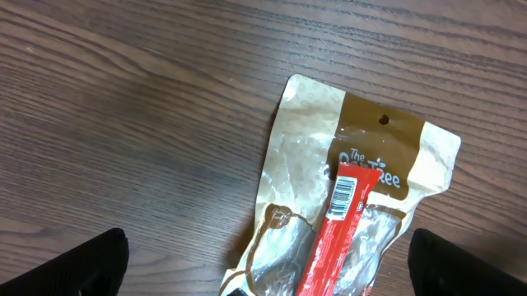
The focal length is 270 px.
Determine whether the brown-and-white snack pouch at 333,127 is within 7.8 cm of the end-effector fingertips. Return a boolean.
False
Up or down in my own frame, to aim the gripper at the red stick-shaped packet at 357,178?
Down
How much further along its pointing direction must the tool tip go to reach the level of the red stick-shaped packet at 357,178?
3.6 in
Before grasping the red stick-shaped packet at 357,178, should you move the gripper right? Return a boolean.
True
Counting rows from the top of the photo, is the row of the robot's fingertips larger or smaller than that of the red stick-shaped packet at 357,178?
Larger
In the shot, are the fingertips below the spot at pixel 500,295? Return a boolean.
False
